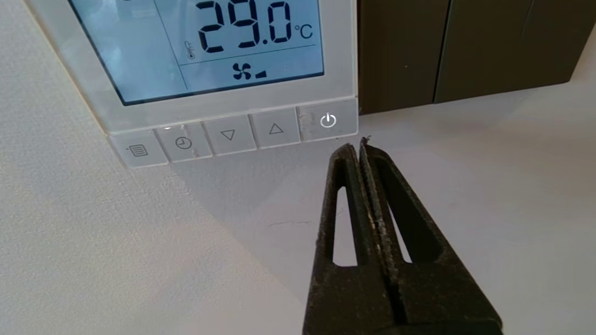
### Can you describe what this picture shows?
A black gripper with its fingers together points toward a white wall-mounted control panel with a lit screen and a row of buttons, with a dark panel beside it.

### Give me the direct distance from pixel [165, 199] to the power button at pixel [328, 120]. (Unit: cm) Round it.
approximately 9 centimeters

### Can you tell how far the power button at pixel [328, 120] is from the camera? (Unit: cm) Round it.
approximately 13 centimeters

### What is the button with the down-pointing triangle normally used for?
It is normally used to lower a setting, such as the temperature.

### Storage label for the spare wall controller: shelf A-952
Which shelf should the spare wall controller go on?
Shelf A-952

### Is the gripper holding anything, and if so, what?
No, nothing that can be seen.

